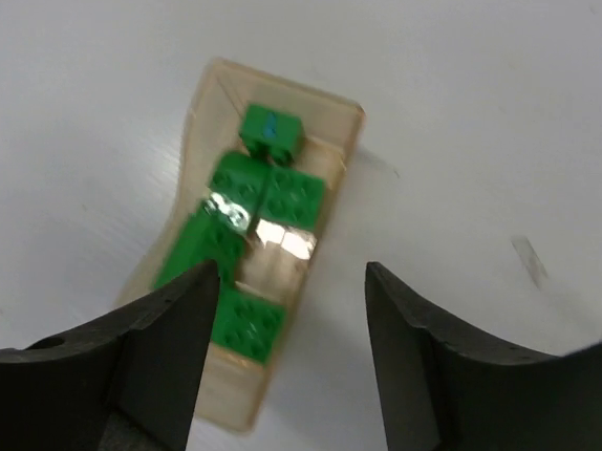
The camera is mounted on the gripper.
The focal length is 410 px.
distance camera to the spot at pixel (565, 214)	241 mm.
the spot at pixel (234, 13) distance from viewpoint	266 mm.
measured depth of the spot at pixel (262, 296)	249 mm.
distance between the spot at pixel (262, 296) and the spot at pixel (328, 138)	101 mm.
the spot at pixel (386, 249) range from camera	247 mm.
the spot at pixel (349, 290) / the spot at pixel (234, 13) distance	193 mm.
